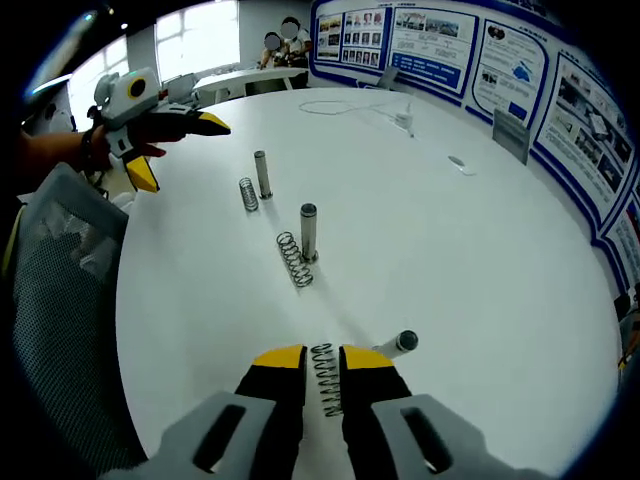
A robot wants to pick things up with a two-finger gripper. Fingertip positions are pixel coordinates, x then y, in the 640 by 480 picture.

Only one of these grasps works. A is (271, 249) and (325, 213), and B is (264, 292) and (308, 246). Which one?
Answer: A

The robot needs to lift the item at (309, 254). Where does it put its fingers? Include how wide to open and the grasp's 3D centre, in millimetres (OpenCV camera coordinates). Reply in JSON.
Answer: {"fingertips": [[282, 253], [319, 216]], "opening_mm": 49, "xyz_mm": [-17, -12, 169]}

